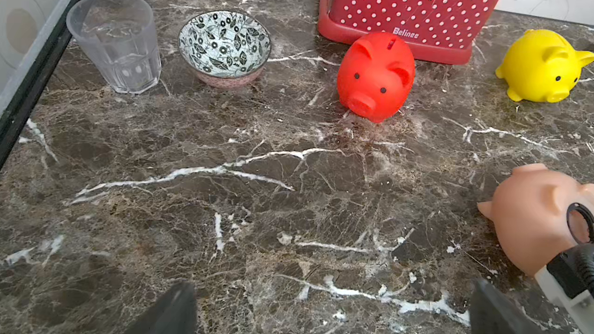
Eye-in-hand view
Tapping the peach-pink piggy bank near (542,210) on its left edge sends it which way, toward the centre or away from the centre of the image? Away from the centre.
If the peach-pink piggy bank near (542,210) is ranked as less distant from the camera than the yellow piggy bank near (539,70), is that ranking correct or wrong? Correct.
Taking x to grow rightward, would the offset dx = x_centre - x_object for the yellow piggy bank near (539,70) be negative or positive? Negative.
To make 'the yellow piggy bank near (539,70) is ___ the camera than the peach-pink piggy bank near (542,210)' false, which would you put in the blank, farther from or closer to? Closer to.
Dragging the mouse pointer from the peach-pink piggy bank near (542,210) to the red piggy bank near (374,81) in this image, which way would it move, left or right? Left.
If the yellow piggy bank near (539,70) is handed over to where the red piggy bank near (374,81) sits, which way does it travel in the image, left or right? Left.
